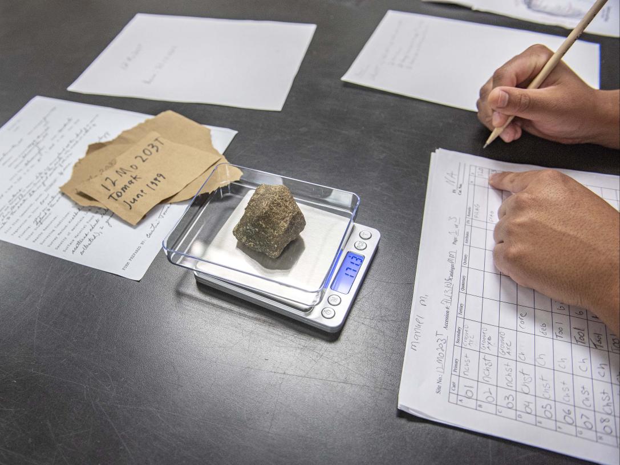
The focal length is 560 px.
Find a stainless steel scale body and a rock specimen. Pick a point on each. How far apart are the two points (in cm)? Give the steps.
Stainless steel scale body: at (329, 299), depth ≈ 44.5 cm
Rock specimen: at (270, 221), depth ≈ 44.3 cm
Gap in the image plane ≈ 7.8 cm
Depth gap = 44.5 - 44.3 = 0.2 cm
Distance = √(gap in the image plane² + depth gap²) = √(7.8² + 0.2²) = 7.8 cm
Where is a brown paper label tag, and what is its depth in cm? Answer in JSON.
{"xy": [146, 176], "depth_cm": 54.3}
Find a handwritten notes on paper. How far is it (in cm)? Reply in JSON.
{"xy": [450, 57], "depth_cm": 66.2}
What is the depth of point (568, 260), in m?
0.439
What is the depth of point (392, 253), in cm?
48.7
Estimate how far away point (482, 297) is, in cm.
45.3
